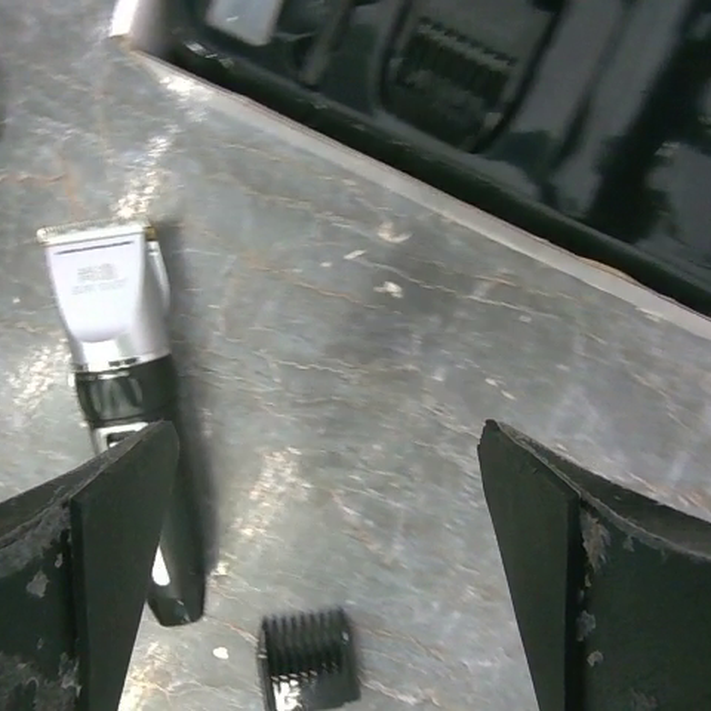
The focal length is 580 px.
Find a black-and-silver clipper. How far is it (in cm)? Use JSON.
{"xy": [105, 265], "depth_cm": 22.5}
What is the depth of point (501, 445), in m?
0.135
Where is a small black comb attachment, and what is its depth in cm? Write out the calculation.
Location: (305, 651)
Edges: (260, 667), (354, 656)
Size in pixels = √((354 - 260)² + (667 - 656)²) = 95 px
Real size ≈ 4.7 cm
Depth = focal length · real size / size in pixels = 580 · 4.7 / 95 = 28.7 cm
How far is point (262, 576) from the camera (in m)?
0.287
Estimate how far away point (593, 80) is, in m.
0.201
